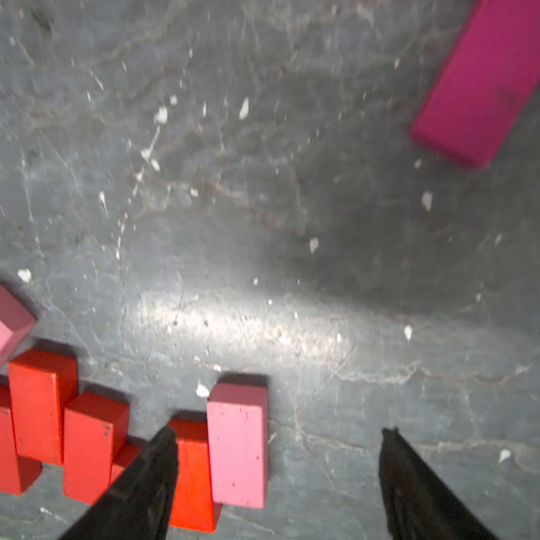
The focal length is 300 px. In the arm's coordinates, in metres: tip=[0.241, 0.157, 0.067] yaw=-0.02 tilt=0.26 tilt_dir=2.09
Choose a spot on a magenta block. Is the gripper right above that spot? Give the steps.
Magenta block: pixel (492, 78)
Going straight down, the gripper lands at: (300, 349)
Gap right in the image ≈ 0.064 m
Gap up in the image ≈ 0.107 m
Image right, in the arm's axes = (cos(yaw), sin(yaw)) = (cos(-0.02), sin(-0.02)) = (1.000, -0.020)
Image up, in the arm's axes = (-sin(yaw), cos(yaw)) = (0.020, 1.000)
Move = gap right × image right + gap up × image up = 0.064 × (1.000, -0.020) + 0.107 × (0.020, 1.000) = (0.066, 0.106) m
Target = tip + move = (0.241, 0.157) + (0.066, 0.106) = (0.307, 0.263) m
Distance to move = √(0.066² + 0.106²) = 0.125 m
Lined up (within 0.02 m)? 0.125 ≥ 0.02, so no
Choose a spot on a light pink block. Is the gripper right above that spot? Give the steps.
Light pink block: pixel (237, 444)
Going straight down, the gripper lands at: (300, 349)
Gap right in the image ≈ -0.030 m
Gap up in the image ≈ -0.045 m
Image right, in the arm's axes = (cos(yaw), sin(yaw)) = (cos(-0.02), sin(-0.02)) = (1.000, -0.020)
Image up, in the arm's axes = (-sin(yaw), cos(yaw)) = (0.020, 1.000)
Move = gap right × image right + gap up × image up = -0.030 × (1.000, -0.020) + (-0.045) × (0.020, 1.000) = (-0.031, -0.044) m
Target = tip + move = (0.241, 0.157) + (-0.031, -0.044) = (0.210, 0.113) m
Distance to move = √((-0.031)² + (-0.044)²) = 0.054 m
Lined up (within 0.02 m)? 0.054 ≥ 0.02, so no
